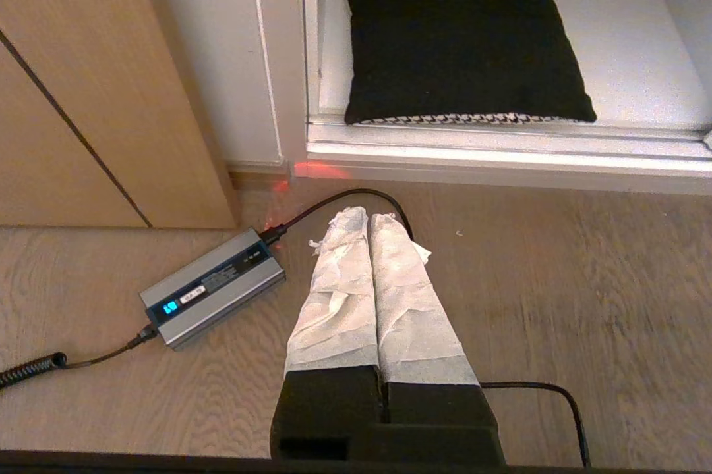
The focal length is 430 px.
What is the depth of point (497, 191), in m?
0.85
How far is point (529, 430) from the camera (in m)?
0.66
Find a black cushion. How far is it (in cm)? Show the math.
Location: (457, 56)
Endpoints: (353, 61), (576, 61)
Apparent size = 576 - 353 = 223 px
Physical size: about 40.6 cm
Depth = focal length * physical size / apparent size = 430 * 40.6 / 223 = 78.3 cm
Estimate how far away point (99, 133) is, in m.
0.55
